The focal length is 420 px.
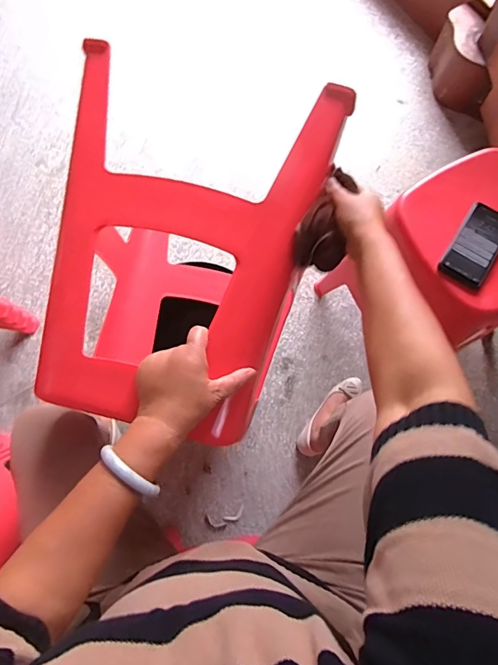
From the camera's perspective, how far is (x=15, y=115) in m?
1.383

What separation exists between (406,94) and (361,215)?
117.2cm

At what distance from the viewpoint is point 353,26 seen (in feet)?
4.920

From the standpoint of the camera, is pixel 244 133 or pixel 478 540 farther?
pixel 244 133

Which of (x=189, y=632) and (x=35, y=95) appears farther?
(x=35, y=95)

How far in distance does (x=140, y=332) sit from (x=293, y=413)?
1.606 feet

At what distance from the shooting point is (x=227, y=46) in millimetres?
1548

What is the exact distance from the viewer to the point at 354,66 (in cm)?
144.8

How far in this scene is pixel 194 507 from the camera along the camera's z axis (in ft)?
3.413

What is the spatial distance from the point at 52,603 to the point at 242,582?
0.166m

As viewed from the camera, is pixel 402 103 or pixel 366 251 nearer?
pixel 366 251

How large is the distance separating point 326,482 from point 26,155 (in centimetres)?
136.8

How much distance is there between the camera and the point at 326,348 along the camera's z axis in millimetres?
1166

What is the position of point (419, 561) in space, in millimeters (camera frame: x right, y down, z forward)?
(94, 126, 231)

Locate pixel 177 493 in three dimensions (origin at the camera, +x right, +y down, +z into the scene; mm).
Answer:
(-178, 400, 1041)

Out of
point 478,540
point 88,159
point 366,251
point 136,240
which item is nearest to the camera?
point 478,540

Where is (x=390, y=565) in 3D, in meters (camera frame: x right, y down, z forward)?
(0.082, 0.136, 0.244)

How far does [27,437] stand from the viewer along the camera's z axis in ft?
2.042

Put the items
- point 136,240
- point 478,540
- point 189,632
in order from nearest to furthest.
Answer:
point 478,540 → point 189,632 → point 136,240

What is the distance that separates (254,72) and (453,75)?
67.5 cm

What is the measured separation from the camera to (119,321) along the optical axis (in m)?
0.824

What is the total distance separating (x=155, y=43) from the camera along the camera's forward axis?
4.992ft

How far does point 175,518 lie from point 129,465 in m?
0.689
